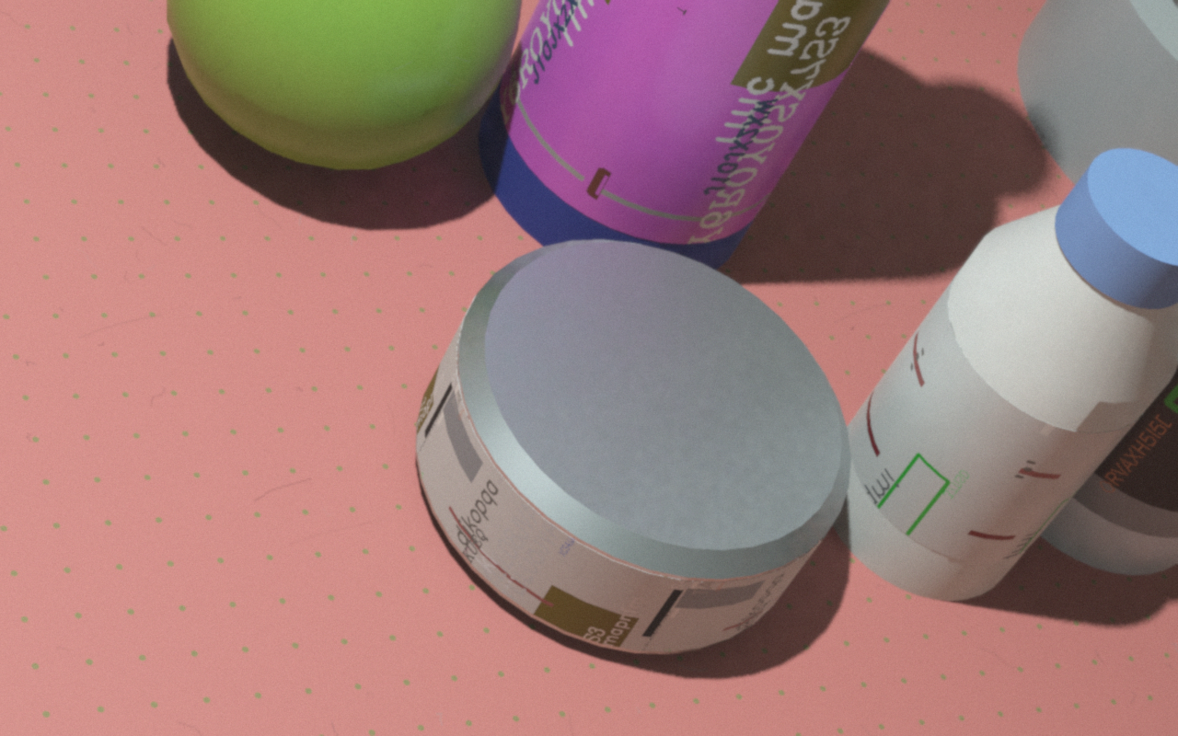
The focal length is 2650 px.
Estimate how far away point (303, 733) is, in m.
0.49
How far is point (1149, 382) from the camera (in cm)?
52.3
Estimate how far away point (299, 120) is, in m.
0.55
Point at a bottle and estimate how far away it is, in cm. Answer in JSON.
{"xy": [1018, 383], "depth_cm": 52.1}
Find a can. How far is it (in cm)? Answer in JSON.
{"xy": [631, 446], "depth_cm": 51.6}
